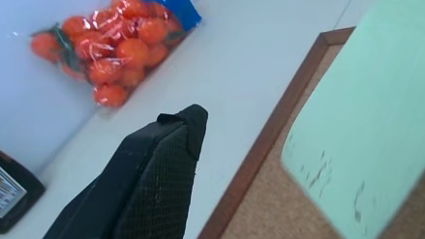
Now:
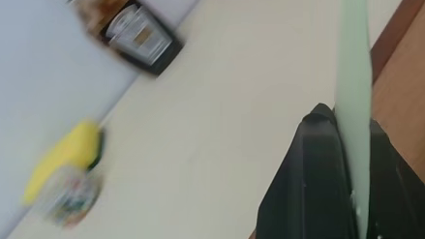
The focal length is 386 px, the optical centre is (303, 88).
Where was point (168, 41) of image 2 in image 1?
[22, 191]
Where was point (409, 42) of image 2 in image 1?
[245, 208]
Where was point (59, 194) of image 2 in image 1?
out of view
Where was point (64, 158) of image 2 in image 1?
out of view
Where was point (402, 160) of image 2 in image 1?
on the gripper
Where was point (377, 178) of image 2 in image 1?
on the gripper
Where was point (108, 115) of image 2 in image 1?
out of view
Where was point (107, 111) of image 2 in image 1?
out of view
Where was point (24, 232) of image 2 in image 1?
out of view
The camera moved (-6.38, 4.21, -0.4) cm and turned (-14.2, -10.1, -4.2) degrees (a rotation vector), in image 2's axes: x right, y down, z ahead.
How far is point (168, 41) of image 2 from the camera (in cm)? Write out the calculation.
Match in image 1: (22, 191)
Lens distortion: too large to triangulate
Depth by eye ~ 49.2 cm
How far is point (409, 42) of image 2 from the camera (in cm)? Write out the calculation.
Match in image 1: (245, 208)
Lens distortion: small
Without the rotation = (245, 208) rotated by (14.2, 10.1, 4.2) degrees = (310, 106)
Shift in x = 310 - 409 = -99 px
Pixels from centre = 310 - 303 = 7 px
Depth = (focal length * move right - pixels from centre * move ahead) / shift = (386 * (-6.38) - 7 * (-0.4)) / (-99) = (-2462.68 - (-2.8)) / (-99) = -2459.88 / (-99) = 24.8 cm
